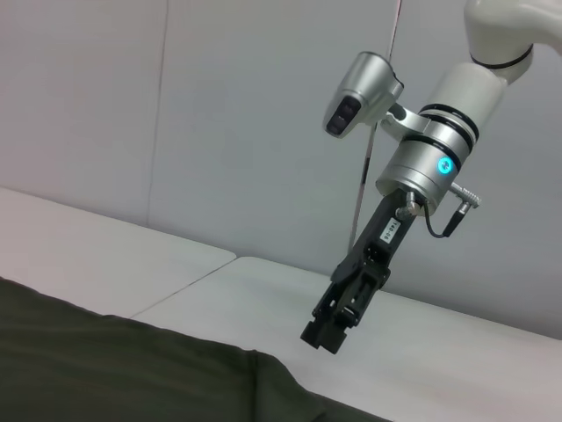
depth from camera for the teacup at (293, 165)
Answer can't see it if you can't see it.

can't see it

is the spot at pixel (198, 410) more distant from the lens than the pale wall at (220, 105)
Answer can't see it if you can't see it.

No.

depth of the spot at pixel (492, 99)

Approx. 49.5cm.

